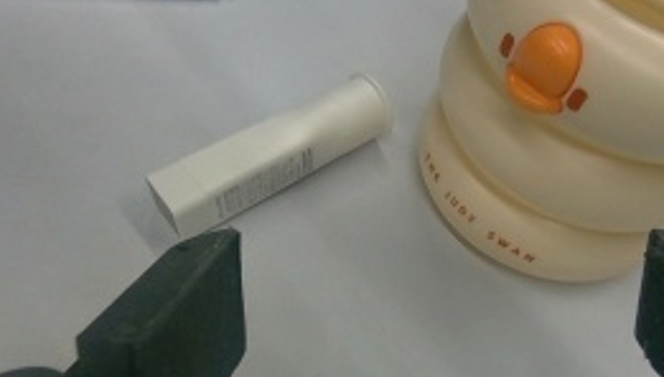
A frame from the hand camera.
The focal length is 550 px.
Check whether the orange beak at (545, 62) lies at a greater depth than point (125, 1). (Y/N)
N

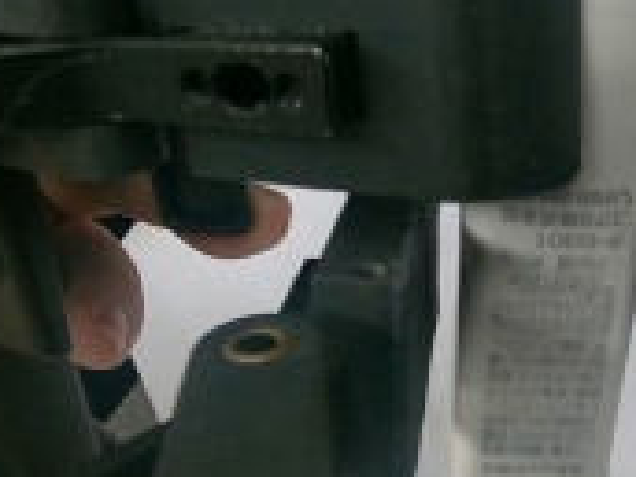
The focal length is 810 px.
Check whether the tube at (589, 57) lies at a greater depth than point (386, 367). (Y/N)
N

